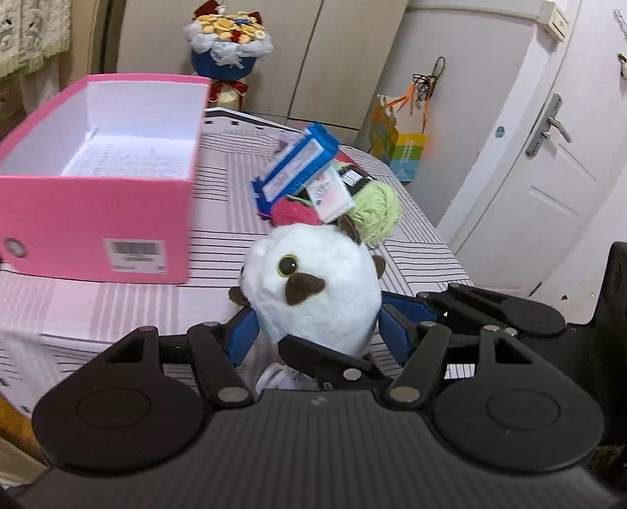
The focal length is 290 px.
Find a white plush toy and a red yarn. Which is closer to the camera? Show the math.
White plush toy: at (310, 281), depth: about 12.7 cm
Red yarn: at (288, 211), depth: about 31.9 cm
Comparison: 12.7 < 31.9
Closer: white plush toy
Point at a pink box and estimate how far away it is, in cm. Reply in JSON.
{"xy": [133, 204], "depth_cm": 16.7}
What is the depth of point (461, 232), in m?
0.850
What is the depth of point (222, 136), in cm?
46.7
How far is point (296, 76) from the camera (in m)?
0.993
